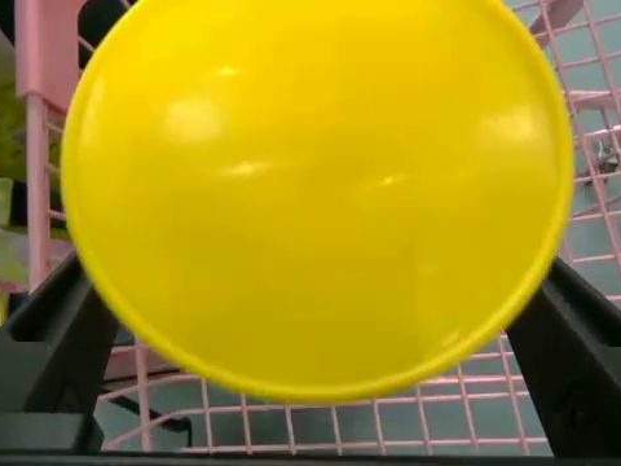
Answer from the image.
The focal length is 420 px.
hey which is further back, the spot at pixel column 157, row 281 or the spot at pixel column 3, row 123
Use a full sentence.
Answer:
Looking at the spot at pixel column 157, row 281 and the spot at pixel column 3, row 123, the one further back is the spot at pixel column 3, row 123.
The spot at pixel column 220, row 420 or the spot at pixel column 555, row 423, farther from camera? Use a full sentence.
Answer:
Comparing the spot at pixel column 220, row 420 with the spot at pixel column 555, row 423, the object at greater depth is the spot at pixel column 220, row 420.
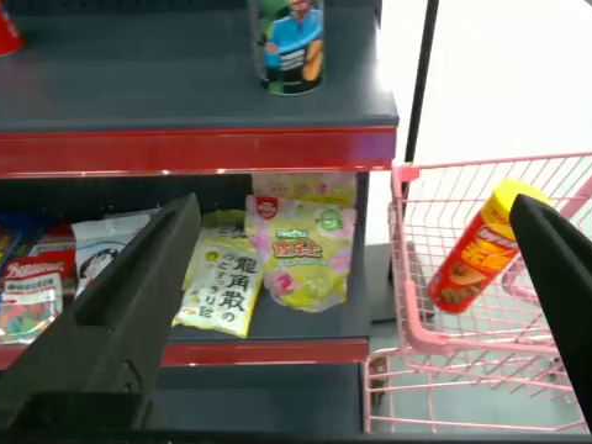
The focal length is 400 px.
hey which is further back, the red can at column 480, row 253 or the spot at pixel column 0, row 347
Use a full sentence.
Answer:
Looking at the red can at column 480, row 253 and the spot at pixel column 0, row 347, the one further back is the spot at pixel column 0, row 347.
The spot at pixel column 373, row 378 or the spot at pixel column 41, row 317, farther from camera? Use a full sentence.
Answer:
Comparing the spot at pixel column 373, row 378 with the spot at pixel column 41, row 317, the object at greater depth is the spot at pixel column 373, row 378.
